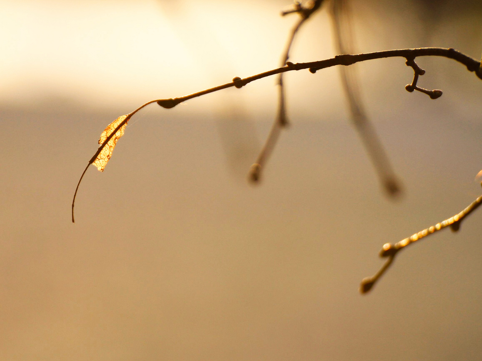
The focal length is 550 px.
- The dried leaf near [110, 143] to the silhouetted branch near [283, 69], how far?
A: 0.031 metres
B: 0.268 metres
C: 0.131 metres
D: 0.064 metres
- D
- Camera distance of the branch fork near [415, 79]?
A: 0.140 metres
B: 0.207 metres
- B
- Please report the distance between the lens and the silhouetted branch near [283, 69].
A: 0.093 metres
B: 0.131 metres
C: 0.184 metres
D: 0.258 metres
- C
- Estimate depth: the dried leaf near [110, 143].
A: 0.193 metres
B: 0.091 metres
C: 0.043 metres
D: 0.020 metres
- A
